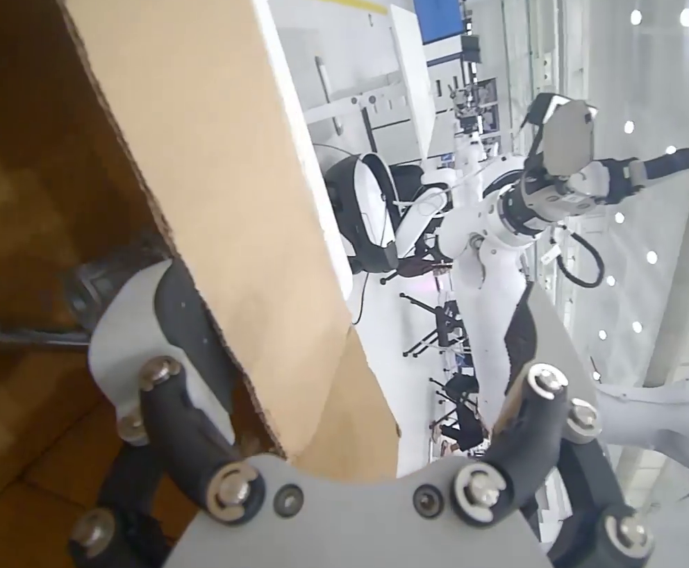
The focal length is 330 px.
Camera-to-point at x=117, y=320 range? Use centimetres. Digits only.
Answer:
7.9
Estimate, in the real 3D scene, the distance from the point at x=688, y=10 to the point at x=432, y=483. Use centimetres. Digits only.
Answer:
932.8
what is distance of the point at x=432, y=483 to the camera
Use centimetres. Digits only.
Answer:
6.4
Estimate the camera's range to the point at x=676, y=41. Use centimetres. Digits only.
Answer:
510.7
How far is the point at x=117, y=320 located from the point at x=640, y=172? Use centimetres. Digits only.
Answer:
40.1
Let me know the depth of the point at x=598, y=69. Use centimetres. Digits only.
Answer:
659.6
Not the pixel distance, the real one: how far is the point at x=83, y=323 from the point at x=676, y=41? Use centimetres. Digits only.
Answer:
923.3
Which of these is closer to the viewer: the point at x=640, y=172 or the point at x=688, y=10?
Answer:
point at x=640, y=172
